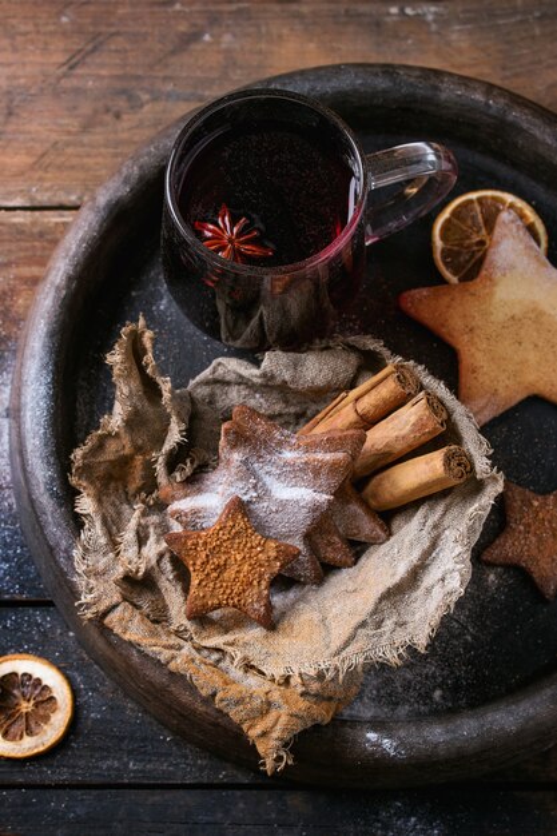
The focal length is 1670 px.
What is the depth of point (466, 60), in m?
0.846
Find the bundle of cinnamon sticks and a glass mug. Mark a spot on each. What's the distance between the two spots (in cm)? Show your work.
Bundle of cinnamon sticks: pixel (396, 438), depth ≈ 71.4 cm
Glass mug: pixel (282, 215), depth ≈ 72.0 cm
Difference across the image ≈ 10.8 cm
Depth difference = 72.0 - 71.4 = 0.6 cm
Total distance = sqrt(difference across the image^2 + depth difference^2) = sqrt(10.8^2 + 0.6^2) = 10.8 cm
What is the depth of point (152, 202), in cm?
79.3
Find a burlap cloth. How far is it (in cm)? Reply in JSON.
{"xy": [303, 616], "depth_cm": 72.5}
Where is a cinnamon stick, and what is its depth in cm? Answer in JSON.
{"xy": [369, 401], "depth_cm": 72.8}
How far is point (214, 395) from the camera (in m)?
0.754
